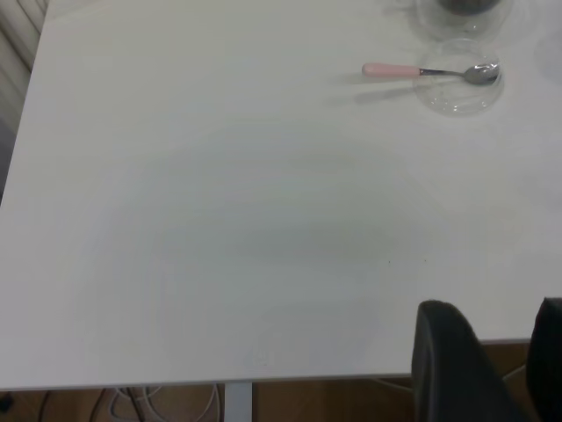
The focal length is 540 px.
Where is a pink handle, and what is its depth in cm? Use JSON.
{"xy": [371, 69], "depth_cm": 56.8}
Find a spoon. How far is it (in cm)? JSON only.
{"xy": [480, 74], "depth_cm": 55.9}
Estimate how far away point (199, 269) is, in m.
0.499
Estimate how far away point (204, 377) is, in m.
0.459
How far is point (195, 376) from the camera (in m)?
0.460
